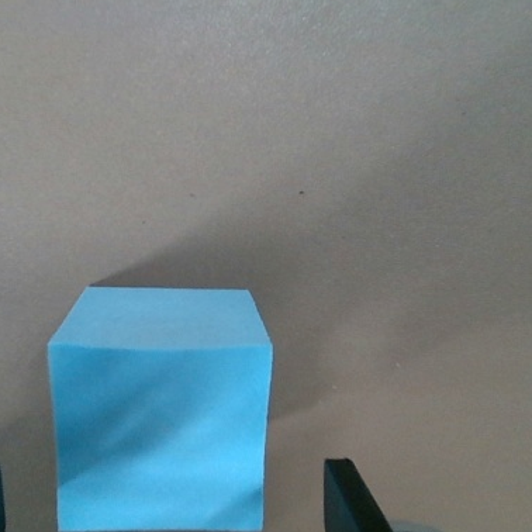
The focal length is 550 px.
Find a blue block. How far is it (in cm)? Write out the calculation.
Pixel: (161, 372)
Opposite edges: (54, 409), (266, 409)
Apparent span = 266 − 54 = 212 px
True span ≈ 5.3 cm
Depth = focal length × true span / apparent span = 550 × 5.3 / 212 = 13.8 cm
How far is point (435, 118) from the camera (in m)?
0.19
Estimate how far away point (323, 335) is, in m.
0.21
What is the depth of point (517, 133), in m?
0.19
